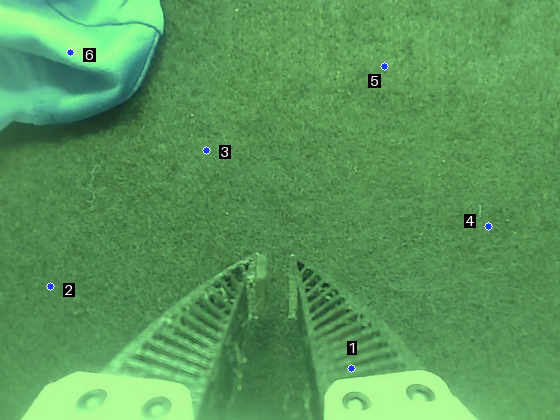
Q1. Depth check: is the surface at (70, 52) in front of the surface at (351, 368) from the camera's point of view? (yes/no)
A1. no

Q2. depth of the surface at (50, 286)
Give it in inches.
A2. 6.1 inches

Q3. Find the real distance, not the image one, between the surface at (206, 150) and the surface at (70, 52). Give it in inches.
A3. 2.3 inches

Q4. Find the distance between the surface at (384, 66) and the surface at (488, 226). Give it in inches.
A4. 2.7 inches

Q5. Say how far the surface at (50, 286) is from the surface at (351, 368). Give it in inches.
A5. 4.9 inches

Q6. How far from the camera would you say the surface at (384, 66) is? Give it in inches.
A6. 5.9 inches

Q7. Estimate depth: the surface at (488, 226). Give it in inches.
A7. 5.5 inches

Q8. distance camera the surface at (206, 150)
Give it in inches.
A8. 6.1 inches

